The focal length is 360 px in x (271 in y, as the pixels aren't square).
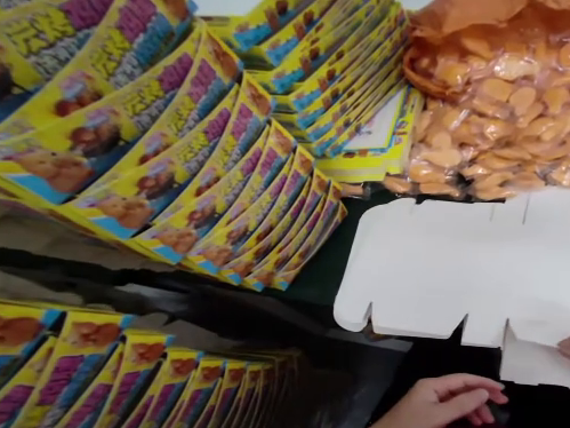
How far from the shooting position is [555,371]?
31.9 centimetres

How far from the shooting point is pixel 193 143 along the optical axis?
36.7cm

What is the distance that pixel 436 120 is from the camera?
0.69m

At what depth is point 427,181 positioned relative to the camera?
62.4cm

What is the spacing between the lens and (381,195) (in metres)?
0.67

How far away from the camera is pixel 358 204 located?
0.69m

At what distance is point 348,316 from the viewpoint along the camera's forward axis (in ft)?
1.75

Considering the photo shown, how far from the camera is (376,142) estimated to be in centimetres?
71.6

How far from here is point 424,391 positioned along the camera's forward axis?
28.5 centimetres

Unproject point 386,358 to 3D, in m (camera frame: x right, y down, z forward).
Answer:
(0.294, 0.617, 1.092)
